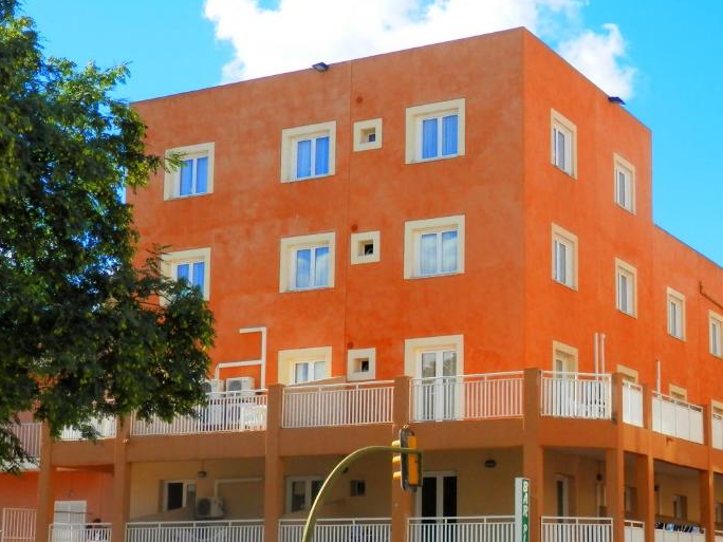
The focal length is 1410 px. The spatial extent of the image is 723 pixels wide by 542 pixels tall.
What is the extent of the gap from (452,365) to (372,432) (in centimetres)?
335

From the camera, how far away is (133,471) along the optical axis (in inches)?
1491

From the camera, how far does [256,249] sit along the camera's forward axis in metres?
37.7

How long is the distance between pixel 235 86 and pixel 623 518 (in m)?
16.3

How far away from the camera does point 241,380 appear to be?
121 feet

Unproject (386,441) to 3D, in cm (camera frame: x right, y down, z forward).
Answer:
(56, 384, 3179)

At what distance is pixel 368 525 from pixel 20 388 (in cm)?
1179

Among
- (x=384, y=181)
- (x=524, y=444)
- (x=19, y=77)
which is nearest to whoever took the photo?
(x=19, y=77)

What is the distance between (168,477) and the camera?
3776 centimetres

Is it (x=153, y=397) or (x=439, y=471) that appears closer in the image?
(x=153, y=397)

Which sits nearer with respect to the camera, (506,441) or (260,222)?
(506,441)

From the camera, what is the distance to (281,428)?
108ft

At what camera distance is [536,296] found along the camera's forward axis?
33.8m

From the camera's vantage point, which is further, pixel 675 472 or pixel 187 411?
pixel 675 472

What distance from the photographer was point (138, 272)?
2395 cm

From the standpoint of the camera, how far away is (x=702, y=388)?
4478cm

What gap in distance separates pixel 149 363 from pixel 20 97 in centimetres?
495

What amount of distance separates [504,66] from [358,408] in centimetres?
921

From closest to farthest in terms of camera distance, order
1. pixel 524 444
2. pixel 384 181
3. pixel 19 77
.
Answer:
pixel 19 77 → pixel 524 444 → pixel 384 181

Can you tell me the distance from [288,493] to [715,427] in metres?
11.3

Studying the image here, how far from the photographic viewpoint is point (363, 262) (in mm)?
35868

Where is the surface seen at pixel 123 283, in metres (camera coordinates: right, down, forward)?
(-3.87, 0.21, 23.00)

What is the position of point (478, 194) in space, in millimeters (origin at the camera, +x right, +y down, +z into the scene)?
(2853, -1858, 34494)
